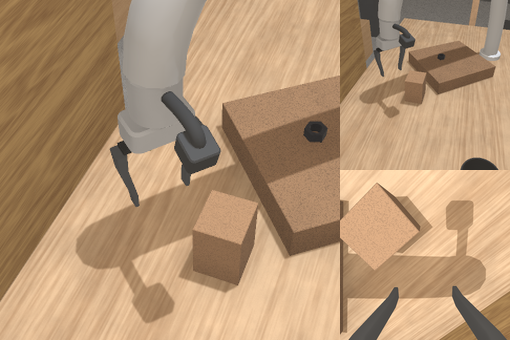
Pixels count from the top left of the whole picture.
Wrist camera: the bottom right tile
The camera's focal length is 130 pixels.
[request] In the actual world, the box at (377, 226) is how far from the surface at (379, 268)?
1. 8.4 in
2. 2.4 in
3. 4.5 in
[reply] 3
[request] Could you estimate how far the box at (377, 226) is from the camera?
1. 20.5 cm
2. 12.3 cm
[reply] 2
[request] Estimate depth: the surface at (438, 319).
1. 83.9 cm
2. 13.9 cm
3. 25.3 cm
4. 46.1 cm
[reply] 3
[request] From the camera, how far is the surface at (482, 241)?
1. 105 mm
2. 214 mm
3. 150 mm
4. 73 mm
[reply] 2
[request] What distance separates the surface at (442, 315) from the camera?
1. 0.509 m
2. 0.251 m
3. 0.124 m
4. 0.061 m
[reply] 2
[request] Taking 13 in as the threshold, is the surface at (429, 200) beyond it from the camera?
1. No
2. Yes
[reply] 1
